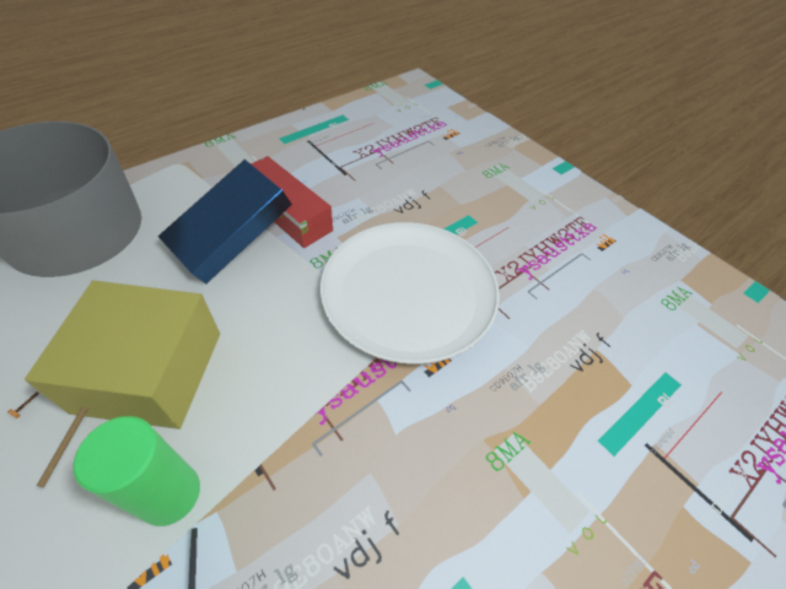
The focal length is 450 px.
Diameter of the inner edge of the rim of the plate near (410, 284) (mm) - 136 mm
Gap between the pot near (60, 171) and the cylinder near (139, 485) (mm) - 186 mm
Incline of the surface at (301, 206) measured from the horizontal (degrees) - 0 degrees
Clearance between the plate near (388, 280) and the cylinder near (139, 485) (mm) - 123 mm
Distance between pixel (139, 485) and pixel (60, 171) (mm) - 333 mm
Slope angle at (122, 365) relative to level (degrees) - 0 degrees
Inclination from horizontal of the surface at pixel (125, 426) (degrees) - 0 degrees
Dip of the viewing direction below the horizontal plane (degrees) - 52 degrees
